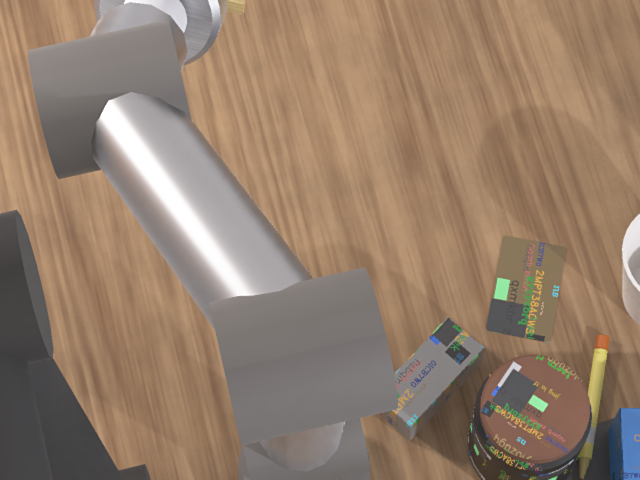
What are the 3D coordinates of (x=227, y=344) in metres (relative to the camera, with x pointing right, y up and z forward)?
(-0.048, -0.054, 0.928)

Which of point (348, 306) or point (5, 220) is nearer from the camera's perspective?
point (5, 220)

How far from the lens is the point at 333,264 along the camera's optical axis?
1503mm

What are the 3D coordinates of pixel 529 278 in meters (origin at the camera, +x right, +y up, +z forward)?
(0.175, -0.032, 1.495)

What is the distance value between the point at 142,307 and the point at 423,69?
323mm

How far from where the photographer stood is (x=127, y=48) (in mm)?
1053

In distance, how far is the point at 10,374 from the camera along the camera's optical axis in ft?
2.410

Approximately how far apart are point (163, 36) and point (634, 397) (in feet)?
1.918

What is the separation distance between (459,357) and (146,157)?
479 mm

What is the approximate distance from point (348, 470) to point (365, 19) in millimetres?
466

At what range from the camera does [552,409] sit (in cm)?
132.8

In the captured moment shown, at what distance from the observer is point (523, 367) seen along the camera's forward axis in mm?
1340

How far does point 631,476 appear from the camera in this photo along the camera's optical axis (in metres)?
1.363

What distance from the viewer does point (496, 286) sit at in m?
1.493

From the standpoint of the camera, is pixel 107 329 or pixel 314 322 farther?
pixel 107 329

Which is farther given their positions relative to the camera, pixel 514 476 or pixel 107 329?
pixel 107 329

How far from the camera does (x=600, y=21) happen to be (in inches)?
62.23
